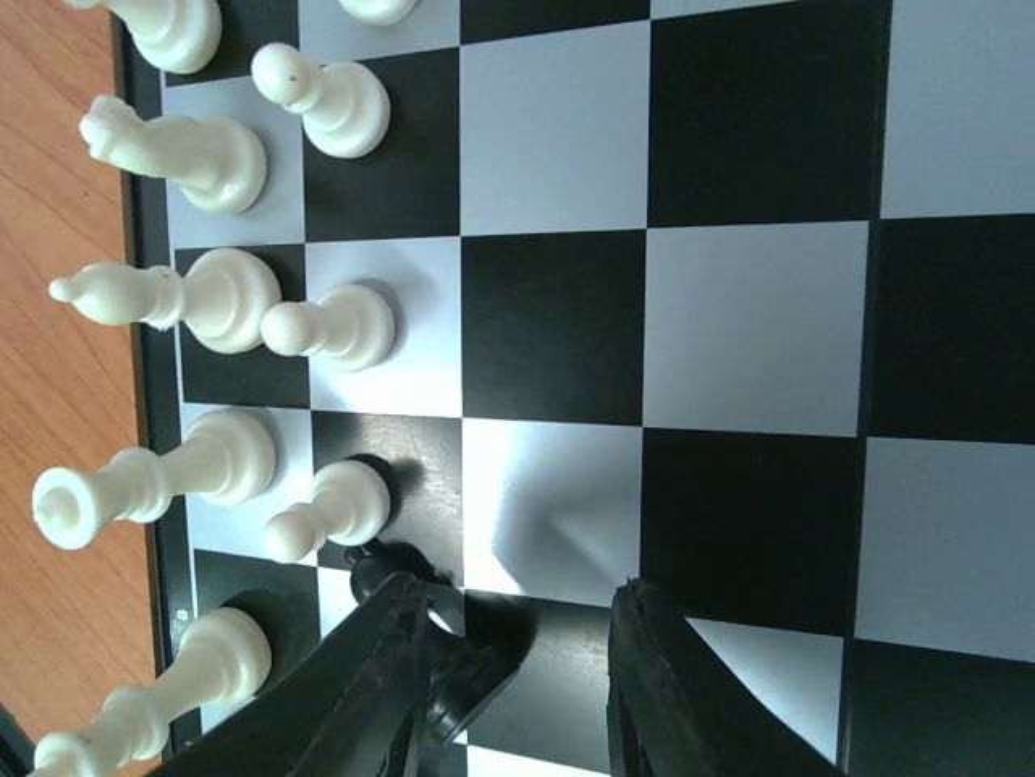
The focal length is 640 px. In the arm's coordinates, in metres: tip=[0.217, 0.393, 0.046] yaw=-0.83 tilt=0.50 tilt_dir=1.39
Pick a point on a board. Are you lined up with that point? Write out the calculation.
Board: pixel (744, 324)
Spot straight below the gripper: (554, 564)
Offset right in the picture ≈ 0.031 m
Offset up in the picture ≈ 0.041 m
Picture right, in the arm's axes = (cos(yaw), sin(yaw)) = (cos(-0.83), sin(-0.83)) = (0.675, -0.738)
Picture up, in the arm's axes = (-sin(yaw), cos(yaw)) = (0.738, 0.675)
Move = offset right × picture right + offset up × picture up = 0.031 × (0.675, -0.738) + 0.041 × (0.738, 0.675) = (0.051, 0.005) m
Goal = tip + move = (0.217, 0.393) + (0.051, 0.005) = (0.268, 0.398) m
Distance to move = √(0.051² + 0.005²) = 0.051 m
Lined up (within 0.02 m)? 0.051 ≥ 0.02, so no
